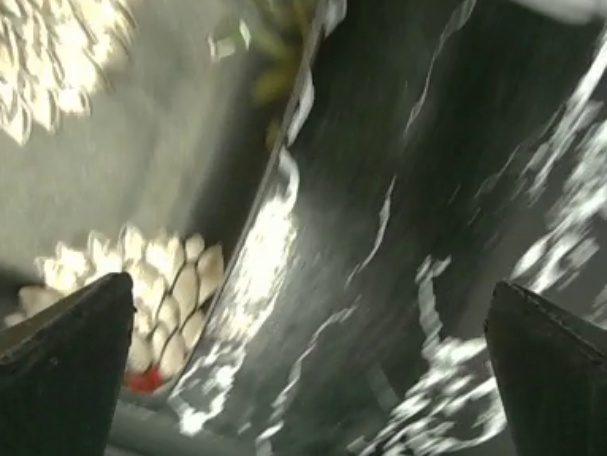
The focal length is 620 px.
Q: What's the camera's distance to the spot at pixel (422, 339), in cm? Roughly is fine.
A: approximately 28 cm
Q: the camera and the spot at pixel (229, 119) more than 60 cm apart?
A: no
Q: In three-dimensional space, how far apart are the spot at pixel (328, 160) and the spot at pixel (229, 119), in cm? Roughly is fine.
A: approximately 4 cm
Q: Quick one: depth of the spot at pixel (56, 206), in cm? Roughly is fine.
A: approximately 27 cm
